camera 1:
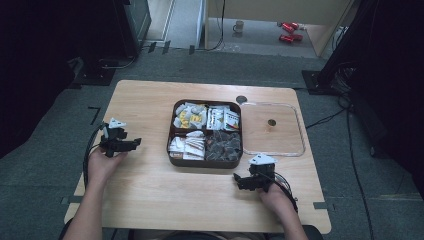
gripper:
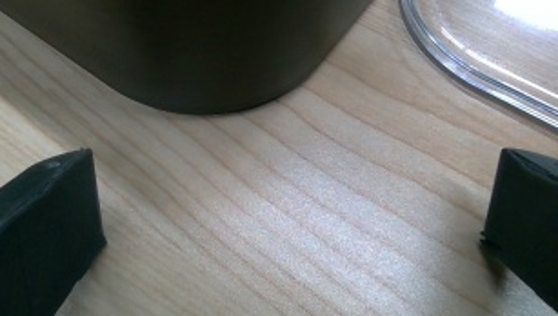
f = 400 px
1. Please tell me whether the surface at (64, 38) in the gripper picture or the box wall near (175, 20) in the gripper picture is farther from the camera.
The surface at (64, 38) in the gripper picture
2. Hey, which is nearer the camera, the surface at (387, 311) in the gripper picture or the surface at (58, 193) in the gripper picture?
The surface at (58, 193) in the gripper picture
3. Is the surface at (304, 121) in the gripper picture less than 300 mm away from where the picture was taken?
Yep
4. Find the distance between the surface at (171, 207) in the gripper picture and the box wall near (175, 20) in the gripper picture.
About 46 mm
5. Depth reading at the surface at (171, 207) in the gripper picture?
About 97 mm
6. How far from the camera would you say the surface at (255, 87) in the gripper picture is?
About 99 mm
